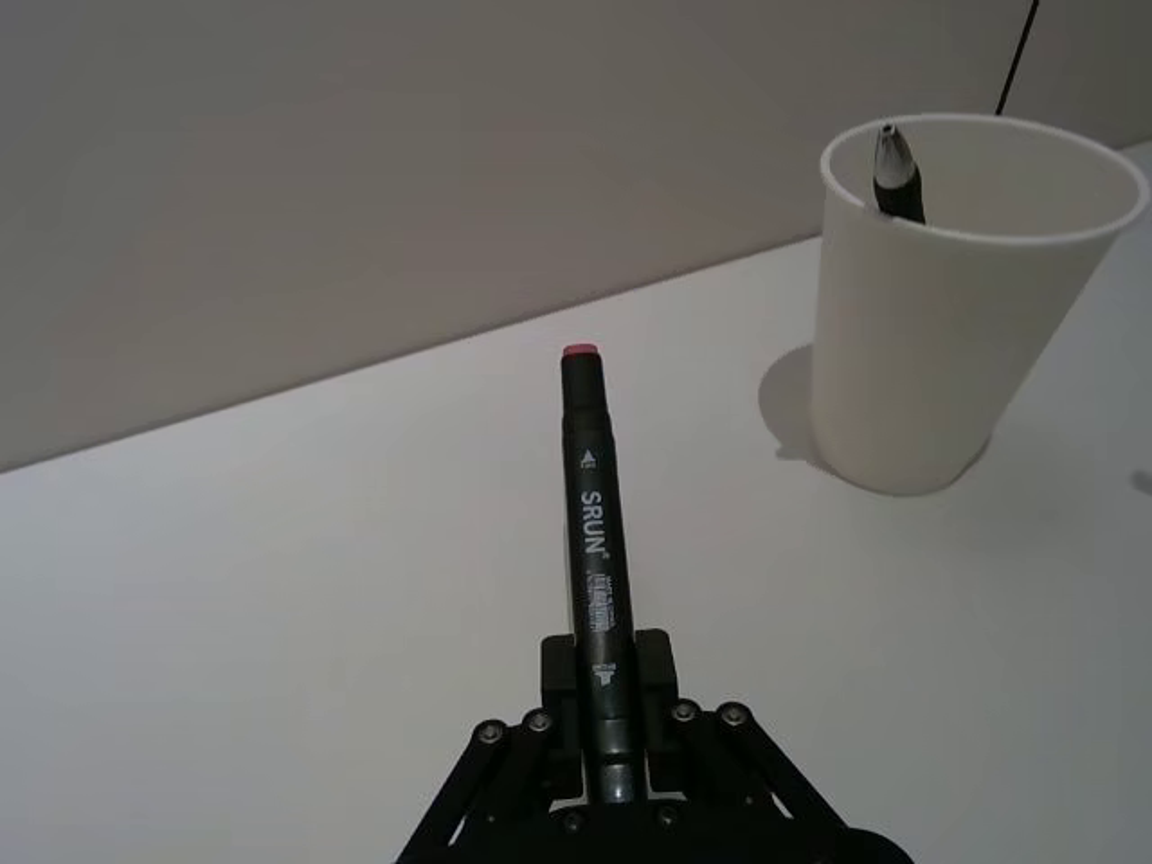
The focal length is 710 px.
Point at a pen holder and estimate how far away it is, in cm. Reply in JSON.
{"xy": [938, 314], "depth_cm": 19.8}
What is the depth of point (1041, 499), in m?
0.257
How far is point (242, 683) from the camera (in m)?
0.213
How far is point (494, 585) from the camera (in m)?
0.237
